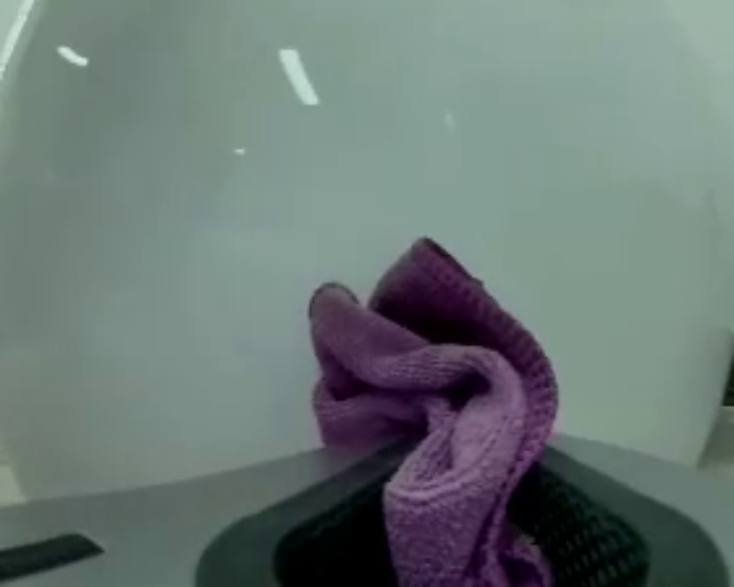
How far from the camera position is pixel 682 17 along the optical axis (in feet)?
1.401

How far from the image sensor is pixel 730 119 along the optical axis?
0.397 m

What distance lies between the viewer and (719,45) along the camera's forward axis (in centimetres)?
38.1

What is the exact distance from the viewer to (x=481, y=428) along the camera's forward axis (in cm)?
8.2

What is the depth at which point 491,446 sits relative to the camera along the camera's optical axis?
0.076 meters

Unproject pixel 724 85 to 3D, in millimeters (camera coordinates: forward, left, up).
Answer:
(392, -534, 311)

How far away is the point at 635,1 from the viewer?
50.6 centimetres

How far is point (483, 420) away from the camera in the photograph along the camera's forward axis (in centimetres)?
8.3

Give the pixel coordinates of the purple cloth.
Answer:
[441, 480]

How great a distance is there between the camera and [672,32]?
451 millimetres
